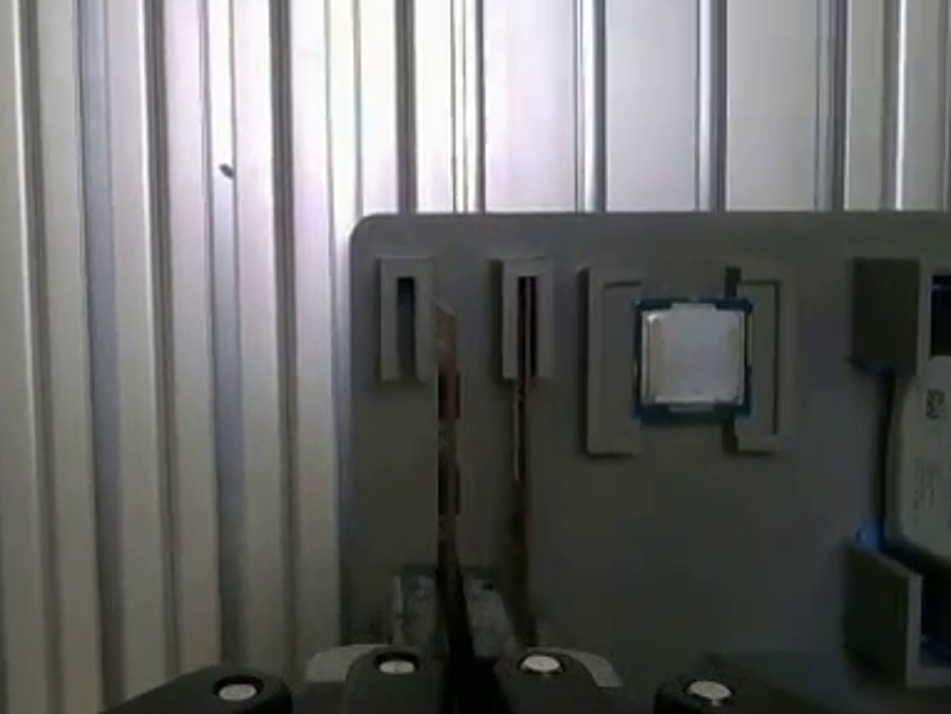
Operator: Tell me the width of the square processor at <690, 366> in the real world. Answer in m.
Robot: 0.034 meters
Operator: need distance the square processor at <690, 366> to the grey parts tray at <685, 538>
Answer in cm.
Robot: 5.8 centimeters
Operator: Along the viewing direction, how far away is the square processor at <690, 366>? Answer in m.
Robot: 0.301 meters
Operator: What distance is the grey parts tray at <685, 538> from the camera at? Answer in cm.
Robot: 31.6 centimeters
